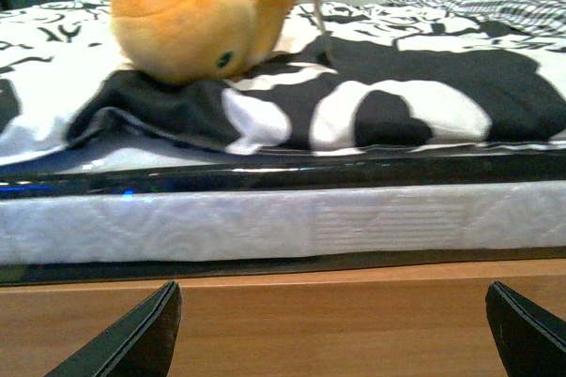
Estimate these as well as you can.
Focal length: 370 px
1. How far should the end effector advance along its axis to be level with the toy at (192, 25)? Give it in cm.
Approximately 21.2 centimeters.
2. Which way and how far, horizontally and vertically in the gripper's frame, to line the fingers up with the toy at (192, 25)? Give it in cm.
It's 8.3 centimeters to the left and 5.3 centimeters up.
